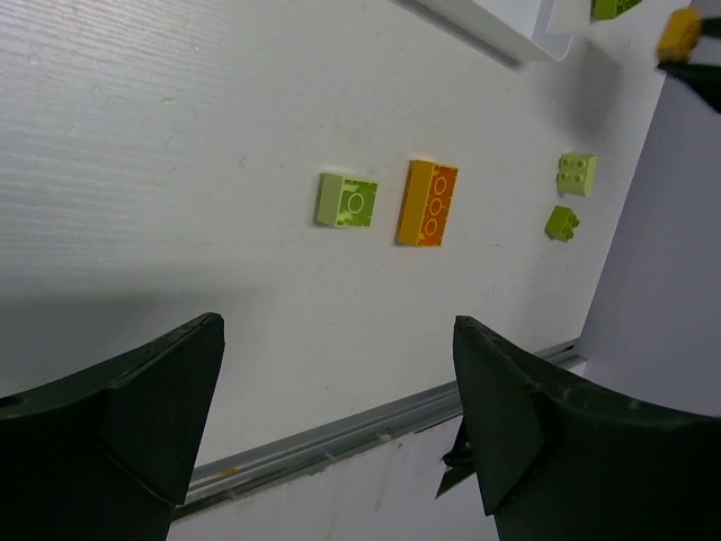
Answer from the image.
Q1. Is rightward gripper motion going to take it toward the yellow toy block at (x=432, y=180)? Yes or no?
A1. yes

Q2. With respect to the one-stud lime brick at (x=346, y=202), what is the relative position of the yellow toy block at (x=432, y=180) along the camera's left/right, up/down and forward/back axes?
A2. 6.4 cm right / 2.5 cm up / 5.1 cm forward

